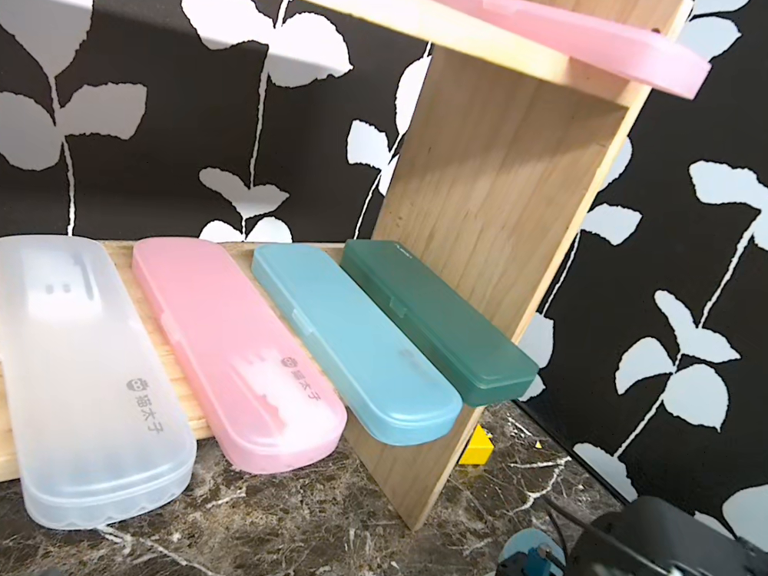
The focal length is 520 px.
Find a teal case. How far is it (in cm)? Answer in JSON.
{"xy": [465, 345], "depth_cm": 38.8}
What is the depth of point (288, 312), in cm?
38.2
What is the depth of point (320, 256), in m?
0.455
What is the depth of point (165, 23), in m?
0.485
